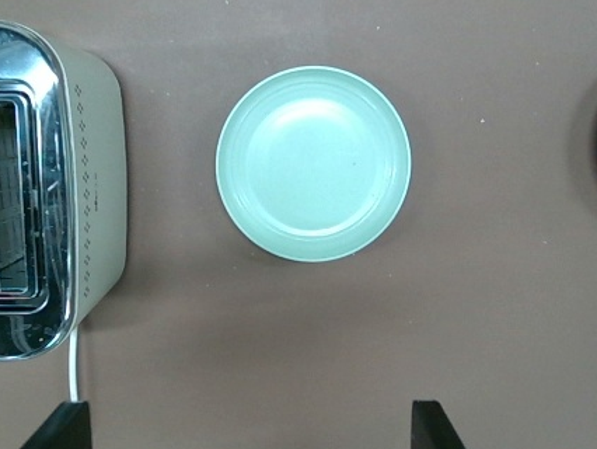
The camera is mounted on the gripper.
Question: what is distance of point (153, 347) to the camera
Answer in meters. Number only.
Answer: 0.599

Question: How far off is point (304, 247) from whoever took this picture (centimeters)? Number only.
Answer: 57.5

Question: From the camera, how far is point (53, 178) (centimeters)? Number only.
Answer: 38.6

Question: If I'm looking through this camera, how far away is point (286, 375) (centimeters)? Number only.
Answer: 61.7

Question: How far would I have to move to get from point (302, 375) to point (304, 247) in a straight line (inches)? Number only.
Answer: 6.0

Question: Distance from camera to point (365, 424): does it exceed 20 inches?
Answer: Yes

